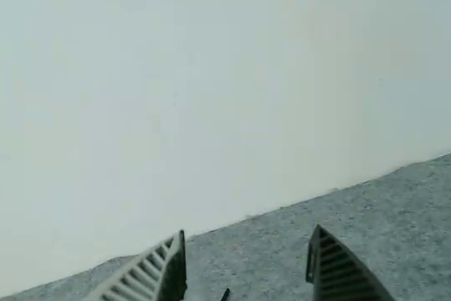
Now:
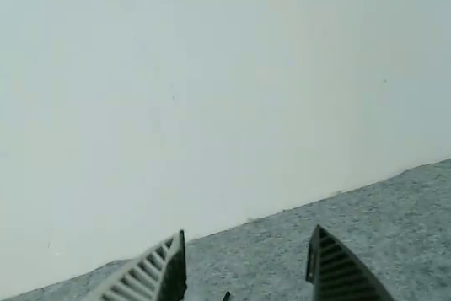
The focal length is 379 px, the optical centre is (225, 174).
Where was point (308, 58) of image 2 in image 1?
[306, 58]
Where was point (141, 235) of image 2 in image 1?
[141, 232]
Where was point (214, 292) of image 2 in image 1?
[214, 288]
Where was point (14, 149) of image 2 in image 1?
[16, 149]
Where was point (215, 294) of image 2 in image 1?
[215, 291]
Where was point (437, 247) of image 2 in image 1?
[430, 245]
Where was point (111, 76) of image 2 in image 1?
[111, 77]
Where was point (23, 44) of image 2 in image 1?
[23, 45]
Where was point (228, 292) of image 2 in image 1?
[227, 289]
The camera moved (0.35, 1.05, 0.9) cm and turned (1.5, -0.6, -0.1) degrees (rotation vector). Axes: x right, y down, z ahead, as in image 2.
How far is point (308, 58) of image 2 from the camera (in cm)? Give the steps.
Match in image 1: (306, 58)
Lens distortion: small
Without the rotation = (306, 58) rotated by (-1.5, 0.6, 0.1) degrees = (310, 69)
Disparity in y = 69 − 58 = 11 px
Pixels from centre = 69 − 174 = -105 px
Depth = (focal length × move down − pixels from centre × move ahead) ÷ disparity = (379 × 1.05 − (-105) × 0.9) ÷ 11 = (397.95 − (-94.5)) ÷ 11 = 492.45 ÷ 11 = 44.8 cm
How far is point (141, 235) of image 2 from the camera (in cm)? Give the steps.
Match in image 1: (141, 232)
Lens distortion: small
Without the rotation = (141, 232) rotated by (-1.5, 0.6, 0.1) degrees = (145, 242)
Disparity in y = 242 − 235 = 7 px, too small to triangulate
Estimated depth ≈ 48.4 cm
